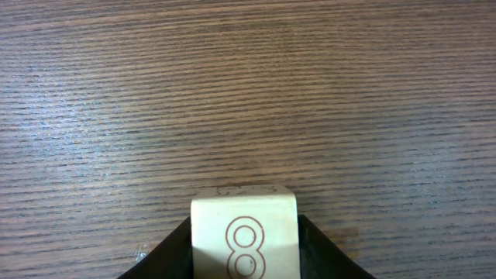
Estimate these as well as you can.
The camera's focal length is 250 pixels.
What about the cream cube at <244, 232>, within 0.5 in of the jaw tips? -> no
